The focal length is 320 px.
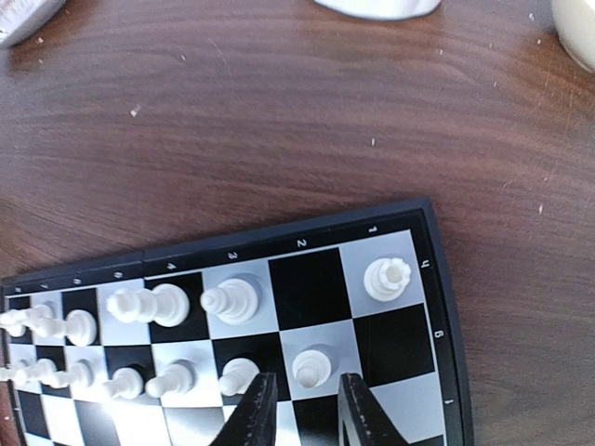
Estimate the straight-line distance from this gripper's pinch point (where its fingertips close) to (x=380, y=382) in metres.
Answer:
0.043

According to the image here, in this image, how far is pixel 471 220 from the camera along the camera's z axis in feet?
0.488

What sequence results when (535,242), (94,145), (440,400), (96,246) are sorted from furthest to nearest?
1. (94,145)
2. (96,246)
3. (535,242)
4. (440,400)

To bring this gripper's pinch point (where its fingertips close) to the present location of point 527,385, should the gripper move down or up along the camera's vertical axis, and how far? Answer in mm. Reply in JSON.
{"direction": "down", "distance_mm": 33}

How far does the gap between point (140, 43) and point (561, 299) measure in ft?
1.138

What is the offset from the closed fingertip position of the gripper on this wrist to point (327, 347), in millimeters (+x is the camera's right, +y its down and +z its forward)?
(9, -1, 33)

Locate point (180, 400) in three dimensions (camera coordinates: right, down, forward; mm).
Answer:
(-56, 83, 123)

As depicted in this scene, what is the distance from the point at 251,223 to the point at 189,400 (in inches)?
3.65

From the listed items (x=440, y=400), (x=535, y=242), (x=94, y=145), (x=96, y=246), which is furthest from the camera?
(x=94, y=145)

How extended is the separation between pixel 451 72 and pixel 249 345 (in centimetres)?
19.7

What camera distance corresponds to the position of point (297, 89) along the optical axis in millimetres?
179

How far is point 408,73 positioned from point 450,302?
13.8cm

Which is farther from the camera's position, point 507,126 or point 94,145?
point 94,145

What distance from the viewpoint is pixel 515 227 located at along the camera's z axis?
0.477 ft

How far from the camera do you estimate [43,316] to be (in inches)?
5.18

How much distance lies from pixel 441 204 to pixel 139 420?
19.0 centimetres

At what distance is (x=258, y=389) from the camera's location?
80mm

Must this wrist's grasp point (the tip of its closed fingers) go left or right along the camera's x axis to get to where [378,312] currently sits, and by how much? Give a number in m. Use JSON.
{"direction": "right", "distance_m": 0.031}

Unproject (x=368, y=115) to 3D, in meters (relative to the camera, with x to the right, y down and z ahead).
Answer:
(0.038, -0.059, 0.170)

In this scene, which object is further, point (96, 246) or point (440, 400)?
point (96, 246)

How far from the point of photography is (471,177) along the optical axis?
0.508ft

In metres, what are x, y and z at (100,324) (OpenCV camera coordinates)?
(-0.105, 0.054, 0.136)

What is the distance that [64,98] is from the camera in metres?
0.205

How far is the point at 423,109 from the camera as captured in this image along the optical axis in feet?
0.552

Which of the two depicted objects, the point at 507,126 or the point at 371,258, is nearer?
the point at 371,258

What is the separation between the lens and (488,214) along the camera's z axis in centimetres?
14.9

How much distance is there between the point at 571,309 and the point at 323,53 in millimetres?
219
